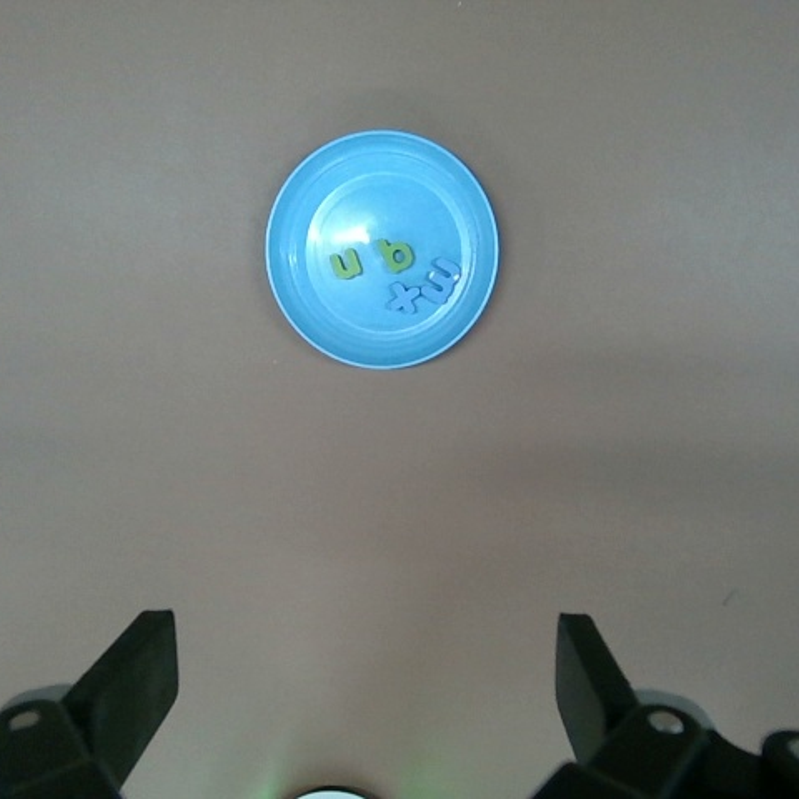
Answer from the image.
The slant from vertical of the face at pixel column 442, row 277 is 84 deg.
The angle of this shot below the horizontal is 79 deg.
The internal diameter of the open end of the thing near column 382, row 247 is 7.3 in.
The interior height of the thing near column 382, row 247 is 0.6 in.
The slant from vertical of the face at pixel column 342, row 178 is 74 deg.
